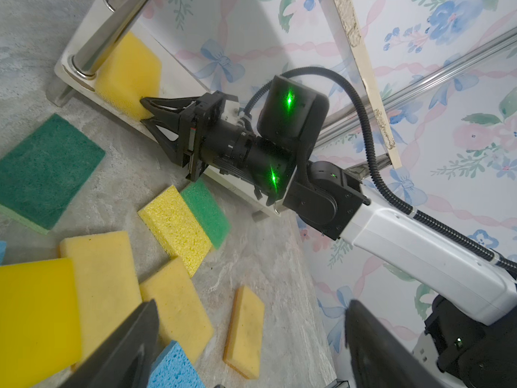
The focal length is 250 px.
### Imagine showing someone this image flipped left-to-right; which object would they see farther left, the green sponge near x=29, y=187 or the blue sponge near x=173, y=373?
The blue sponge

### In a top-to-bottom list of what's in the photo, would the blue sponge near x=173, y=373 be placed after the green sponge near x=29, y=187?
Yes

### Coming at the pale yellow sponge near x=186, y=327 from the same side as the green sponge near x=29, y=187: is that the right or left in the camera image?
Left

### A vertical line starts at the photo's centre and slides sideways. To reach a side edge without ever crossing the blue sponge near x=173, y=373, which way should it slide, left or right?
Right

